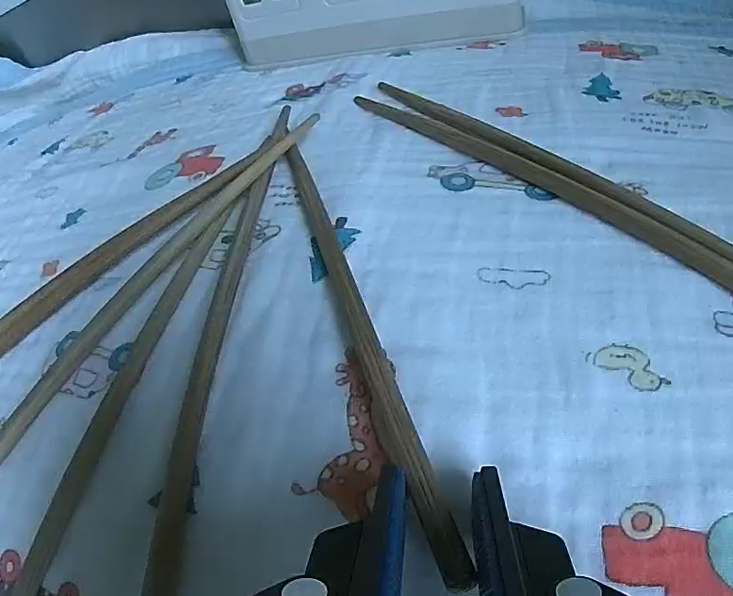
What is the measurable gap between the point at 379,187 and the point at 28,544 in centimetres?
17.8

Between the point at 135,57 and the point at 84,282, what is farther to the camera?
the point at 135,57

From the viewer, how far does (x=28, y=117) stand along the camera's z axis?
49.3cm

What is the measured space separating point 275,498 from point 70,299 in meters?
0.147

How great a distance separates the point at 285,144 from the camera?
26.2cm

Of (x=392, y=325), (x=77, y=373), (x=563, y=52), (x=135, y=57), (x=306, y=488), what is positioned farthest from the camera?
(x=135, y=57)

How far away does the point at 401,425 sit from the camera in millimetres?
141

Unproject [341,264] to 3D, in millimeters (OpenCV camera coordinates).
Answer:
(-8, -11, 188)

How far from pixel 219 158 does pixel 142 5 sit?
0.934 ft

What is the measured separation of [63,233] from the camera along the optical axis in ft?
0.906

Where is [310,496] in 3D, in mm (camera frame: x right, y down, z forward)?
(-14, 48, 135)

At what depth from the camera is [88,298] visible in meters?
0.223

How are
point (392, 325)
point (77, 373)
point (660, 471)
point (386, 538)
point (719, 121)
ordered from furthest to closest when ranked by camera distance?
point (719, 121) → point (77, 373) → point (392, 325) → point (660, 471) → point (386, 538)

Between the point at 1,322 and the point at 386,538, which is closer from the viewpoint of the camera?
the point at 386,538

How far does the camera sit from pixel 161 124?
0.348 metres

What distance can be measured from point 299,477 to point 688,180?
0.169m

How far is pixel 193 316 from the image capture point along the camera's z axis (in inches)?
7.69

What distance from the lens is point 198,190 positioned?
25.4 centimetres

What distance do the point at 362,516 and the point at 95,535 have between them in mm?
78

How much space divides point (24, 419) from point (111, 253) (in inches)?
3.40

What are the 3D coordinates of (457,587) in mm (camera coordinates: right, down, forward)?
(18, 60, 109)

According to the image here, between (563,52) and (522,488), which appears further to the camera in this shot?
(563,52)

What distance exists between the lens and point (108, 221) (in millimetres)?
269
